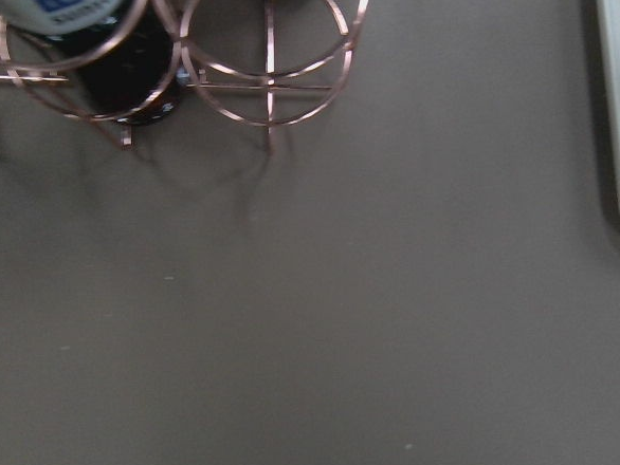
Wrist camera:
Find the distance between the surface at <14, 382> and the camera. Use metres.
I'd say 0.270 m.
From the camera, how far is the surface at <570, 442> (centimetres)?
I'd estimate 30.2 cm.
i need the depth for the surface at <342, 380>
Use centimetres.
Around 29.0 cm.
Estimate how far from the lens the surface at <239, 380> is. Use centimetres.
Approximately 28.4 cm.
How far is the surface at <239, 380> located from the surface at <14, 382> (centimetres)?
Somewhere around 12.3 cm.
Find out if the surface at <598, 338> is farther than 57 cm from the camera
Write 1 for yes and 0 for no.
0
